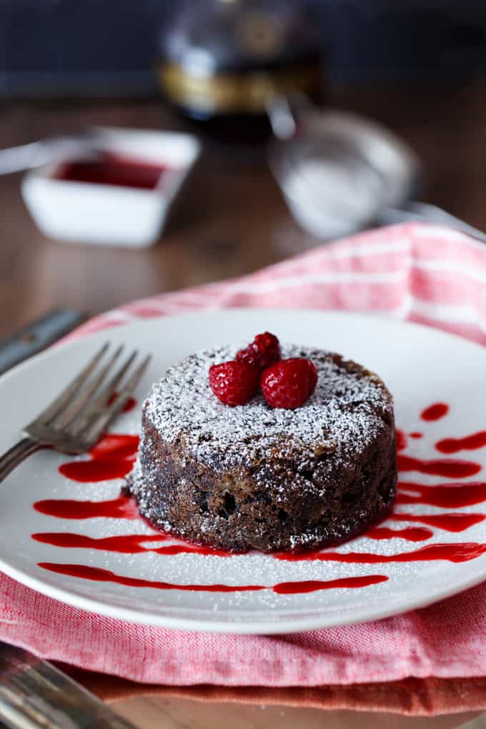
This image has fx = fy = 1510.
Question: how long is the thing, the white square dish
Tell me briefly.
Answer: 88 mm or so.

Question: Depth of the white square dish from the viewer? Tell me briefly.
Answer: It's 737 mm away.

Question: How wide do my fingers need to spread to hold the white square dish? Tell me briefly.
Answer: Roughly 62 mm.

